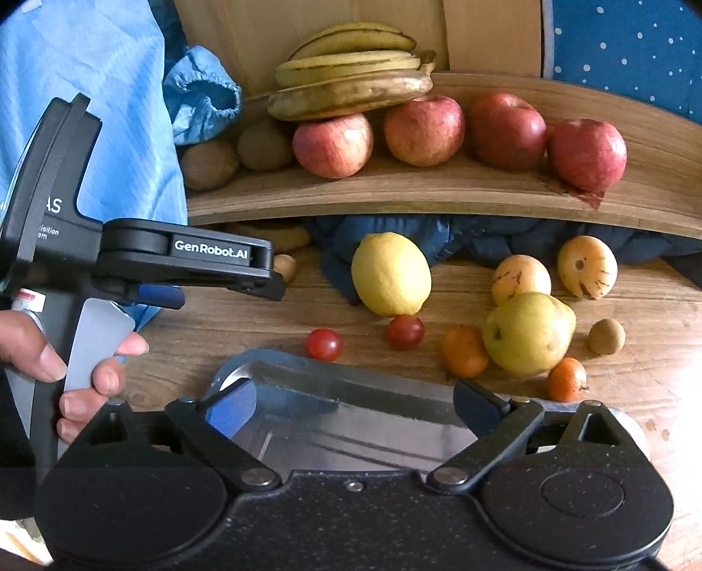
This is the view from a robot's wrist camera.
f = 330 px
Going sideways from the right border of the picture to the yellow-green pear, would the path cross the lemon's horizontal position?
No
What sign is the yellow-green pear's horizontal offset from centre if leftward counts as positive, positive or negative?
Negative
